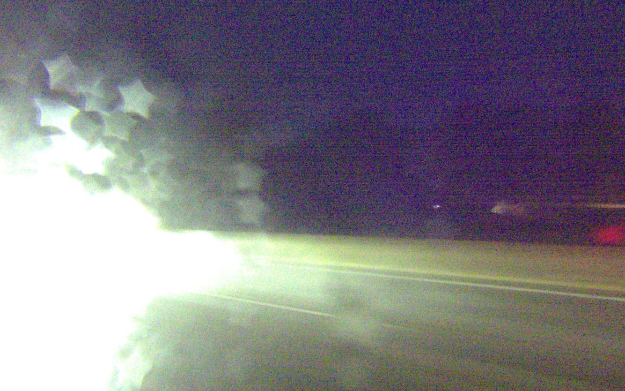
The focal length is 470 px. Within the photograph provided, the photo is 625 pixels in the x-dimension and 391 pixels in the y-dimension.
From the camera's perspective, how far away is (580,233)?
10.5 m

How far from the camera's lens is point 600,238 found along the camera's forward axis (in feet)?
35.7

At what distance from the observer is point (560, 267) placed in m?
9.71

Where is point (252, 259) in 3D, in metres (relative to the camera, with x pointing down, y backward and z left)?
(1.99, -14.65, 1.92)

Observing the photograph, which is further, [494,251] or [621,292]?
[494,251]

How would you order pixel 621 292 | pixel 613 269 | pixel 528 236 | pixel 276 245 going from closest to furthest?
pixel 621 292, pixel 613 269, pixel 528 236, pixel 276 245

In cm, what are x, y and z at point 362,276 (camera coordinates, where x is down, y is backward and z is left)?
(177, -1059, -110)

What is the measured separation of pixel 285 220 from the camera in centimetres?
1427

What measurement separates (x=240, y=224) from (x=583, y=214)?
35.8 metres

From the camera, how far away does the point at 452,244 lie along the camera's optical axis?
11.0 m

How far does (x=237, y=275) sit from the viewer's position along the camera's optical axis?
15043mm

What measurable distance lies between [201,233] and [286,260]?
4379mm

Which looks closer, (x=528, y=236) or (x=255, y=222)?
(x=528, y=236)

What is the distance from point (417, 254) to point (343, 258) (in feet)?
6.83

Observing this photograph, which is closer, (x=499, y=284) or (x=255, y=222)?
(x=499, y=284)

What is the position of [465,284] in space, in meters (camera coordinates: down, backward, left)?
(1.74, -9.60, -3.04)

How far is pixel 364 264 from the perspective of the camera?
12.2 meters

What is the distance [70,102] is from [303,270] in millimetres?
11423

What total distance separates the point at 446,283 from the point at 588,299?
245 centimetres

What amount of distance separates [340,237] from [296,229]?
1.55 meters

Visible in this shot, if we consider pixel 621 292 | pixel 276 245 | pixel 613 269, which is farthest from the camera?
pixel 276 245

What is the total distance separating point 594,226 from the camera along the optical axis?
39682mm

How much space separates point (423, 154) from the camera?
1825 inches
